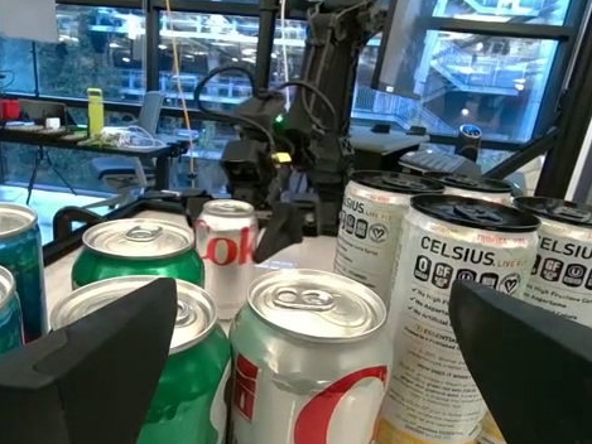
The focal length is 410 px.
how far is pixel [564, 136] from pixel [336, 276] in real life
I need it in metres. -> About 0.68 m.
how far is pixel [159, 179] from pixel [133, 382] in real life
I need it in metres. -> About 2.33 m.
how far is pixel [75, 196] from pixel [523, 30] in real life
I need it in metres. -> About 3.81 m.
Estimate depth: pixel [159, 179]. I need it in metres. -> About 2.27 m.
